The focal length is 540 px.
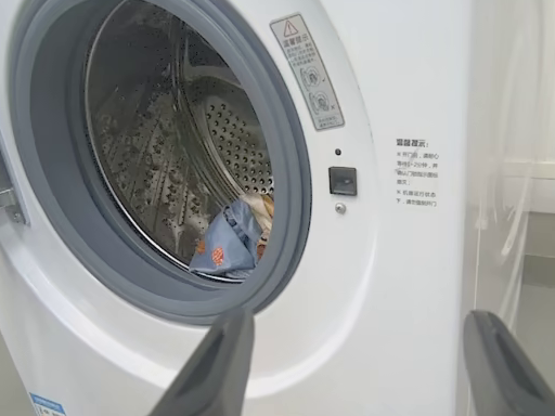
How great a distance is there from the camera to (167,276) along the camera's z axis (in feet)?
2.044

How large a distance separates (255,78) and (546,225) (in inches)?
42.12

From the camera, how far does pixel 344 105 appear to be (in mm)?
390

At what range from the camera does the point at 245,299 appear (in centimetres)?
49.7

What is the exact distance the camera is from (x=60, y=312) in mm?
641

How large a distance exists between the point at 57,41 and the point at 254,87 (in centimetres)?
23.4

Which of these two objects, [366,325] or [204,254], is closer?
[366,325]

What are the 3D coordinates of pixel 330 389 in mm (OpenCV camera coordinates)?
(46, 165, 465)

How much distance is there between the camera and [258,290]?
48.8 cm

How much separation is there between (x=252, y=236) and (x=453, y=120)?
0.327 m

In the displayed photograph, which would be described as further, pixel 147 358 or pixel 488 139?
pixel 147 358

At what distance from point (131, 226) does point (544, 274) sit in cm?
88.8

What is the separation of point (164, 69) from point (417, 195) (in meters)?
0.609

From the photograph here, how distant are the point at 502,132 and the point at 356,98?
0.142 metres

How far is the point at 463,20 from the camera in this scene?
31.8 centimetres

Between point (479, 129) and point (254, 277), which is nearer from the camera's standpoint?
point (479, 129)

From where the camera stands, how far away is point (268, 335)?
504mm

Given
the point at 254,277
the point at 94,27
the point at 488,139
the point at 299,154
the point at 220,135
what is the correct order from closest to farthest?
the point at 488,139, the point at 299,154, the point at 254,277, the point at 94,27, the point at 220,135

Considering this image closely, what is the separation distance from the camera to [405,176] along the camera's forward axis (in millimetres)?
365

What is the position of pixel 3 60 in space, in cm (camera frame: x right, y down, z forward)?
(-25.9, -13.8, 56.1)

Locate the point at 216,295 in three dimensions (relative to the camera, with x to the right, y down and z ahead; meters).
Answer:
(-0.062, 0.088, 0.537)

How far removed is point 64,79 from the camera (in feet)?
1.939

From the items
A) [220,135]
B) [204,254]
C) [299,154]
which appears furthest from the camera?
[220,135]
